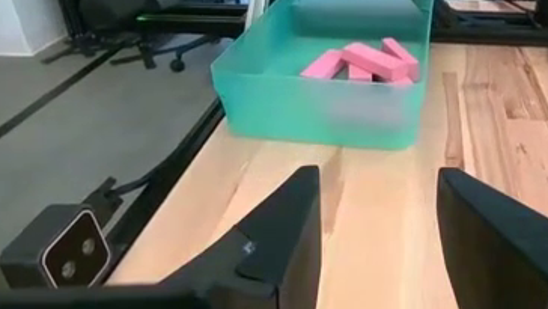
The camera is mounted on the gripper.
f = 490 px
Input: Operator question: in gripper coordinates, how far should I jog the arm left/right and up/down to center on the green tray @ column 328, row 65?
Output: left 30 mm and down 95 mm
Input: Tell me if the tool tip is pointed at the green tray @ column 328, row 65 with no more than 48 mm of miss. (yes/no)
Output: no
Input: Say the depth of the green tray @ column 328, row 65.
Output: roughly 536 mm
